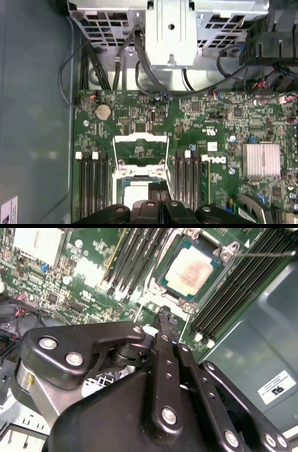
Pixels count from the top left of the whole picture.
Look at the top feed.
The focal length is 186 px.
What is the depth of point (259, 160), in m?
0.238
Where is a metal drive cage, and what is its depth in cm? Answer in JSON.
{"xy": [170, 28], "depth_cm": 17.4}
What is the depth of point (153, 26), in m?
0.170
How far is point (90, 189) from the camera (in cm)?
23.9
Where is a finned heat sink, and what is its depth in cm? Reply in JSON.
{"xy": [261, 159], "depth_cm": 23.8}
